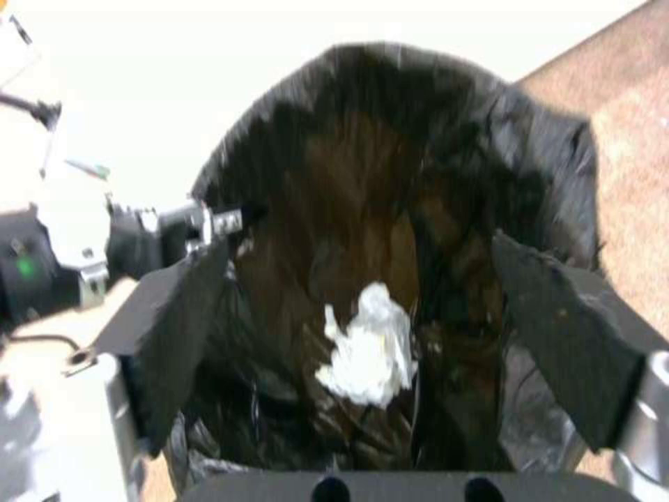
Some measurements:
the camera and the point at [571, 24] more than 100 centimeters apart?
nope
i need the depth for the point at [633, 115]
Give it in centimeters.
67.4 centimeters or so.
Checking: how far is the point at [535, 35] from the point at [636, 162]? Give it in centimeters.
It comes to 25.9 centimeters.
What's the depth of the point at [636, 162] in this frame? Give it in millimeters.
Its depth is about 628 millimeters.
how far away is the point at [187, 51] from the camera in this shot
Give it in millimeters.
It's about 424 millimeters away.
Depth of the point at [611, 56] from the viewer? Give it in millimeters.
Estimated at 746 millimeters.
